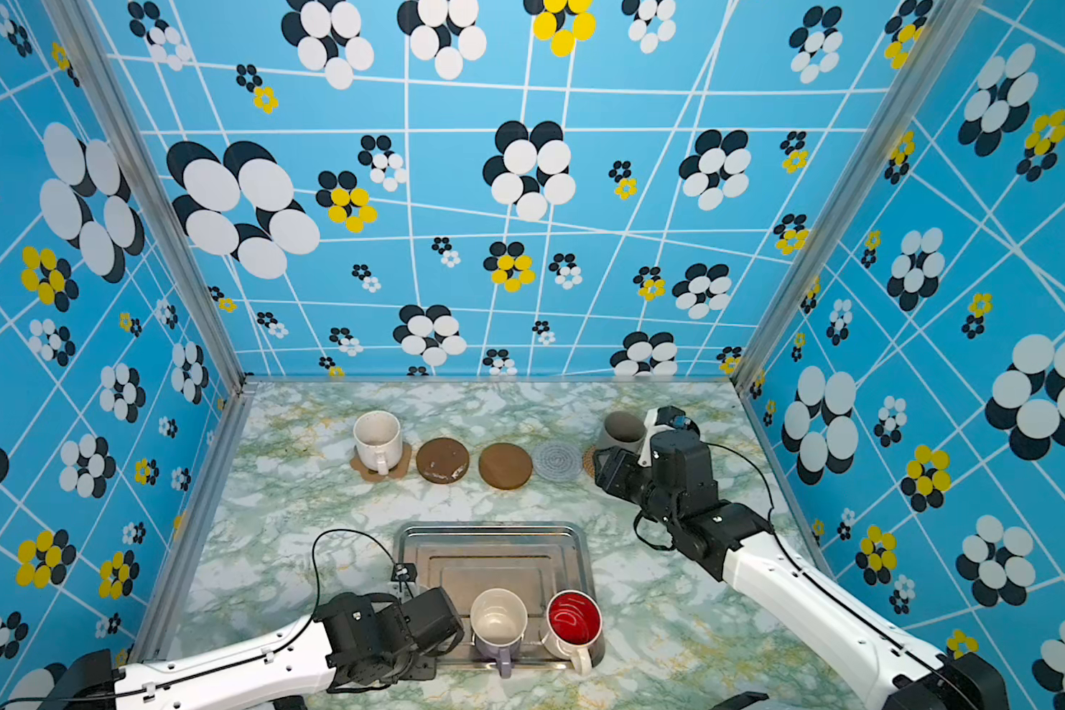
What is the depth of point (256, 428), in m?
1.139
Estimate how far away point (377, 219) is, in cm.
97.8
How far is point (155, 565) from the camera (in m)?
0.997
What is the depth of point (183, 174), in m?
0.904
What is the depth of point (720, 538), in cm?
57.0
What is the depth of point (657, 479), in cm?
65.4
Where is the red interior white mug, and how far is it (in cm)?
(574, 618), 86.0 cm
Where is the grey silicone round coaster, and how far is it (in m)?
(556, 461), 1.076 m
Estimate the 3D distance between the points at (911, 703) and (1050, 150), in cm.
67.2
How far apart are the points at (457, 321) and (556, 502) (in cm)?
44.3
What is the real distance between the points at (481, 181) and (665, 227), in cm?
35.4
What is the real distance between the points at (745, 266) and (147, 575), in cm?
126.1
